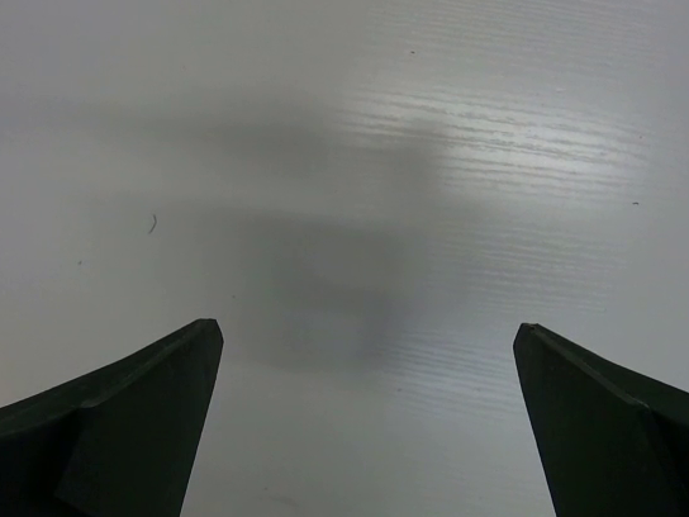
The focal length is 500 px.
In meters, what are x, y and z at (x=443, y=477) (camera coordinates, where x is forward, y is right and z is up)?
(0.283, 0.058, -0.127)

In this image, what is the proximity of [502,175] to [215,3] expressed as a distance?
16.2 cm

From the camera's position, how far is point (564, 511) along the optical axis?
0.11 metres

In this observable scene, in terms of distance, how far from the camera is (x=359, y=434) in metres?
0.28

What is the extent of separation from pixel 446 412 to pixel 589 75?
0.19 metres

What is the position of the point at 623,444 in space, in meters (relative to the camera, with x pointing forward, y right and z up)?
(0.082, 0.048, -0.032)

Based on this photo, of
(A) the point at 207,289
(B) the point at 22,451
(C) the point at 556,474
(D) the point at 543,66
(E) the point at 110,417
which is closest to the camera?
(B) the point at 22,451

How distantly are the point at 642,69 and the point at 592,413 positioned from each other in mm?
195

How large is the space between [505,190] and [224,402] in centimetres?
19.6

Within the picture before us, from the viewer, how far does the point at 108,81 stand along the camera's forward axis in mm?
261

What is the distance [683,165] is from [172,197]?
25.6 cm

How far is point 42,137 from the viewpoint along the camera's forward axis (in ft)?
0.89

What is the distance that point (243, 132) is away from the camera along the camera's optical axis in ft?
0.84

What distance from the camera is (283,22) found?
0.792 feet

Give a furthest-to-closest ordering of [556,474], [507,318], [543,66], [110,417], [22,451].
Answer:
[507,318] > [543,66] > [556,474] > [110,417] > [22,451]

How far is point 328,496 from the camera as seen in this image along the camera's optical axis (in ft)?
0.97

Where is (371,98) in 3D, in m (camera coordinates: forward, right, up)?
(0.243, 0.013, 0.078)

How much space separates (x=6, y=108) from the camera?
10.70 inches

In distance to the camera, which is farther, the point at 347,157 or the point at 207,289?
the point at 207,289

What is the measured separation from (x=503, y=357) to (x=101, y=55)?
0.26 metres

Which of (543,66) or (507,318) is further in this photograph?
(507,318)

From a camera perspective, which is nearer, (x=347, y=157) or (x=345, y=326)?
(x=347, y=157)

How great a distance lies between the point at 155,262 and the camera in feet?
0.91
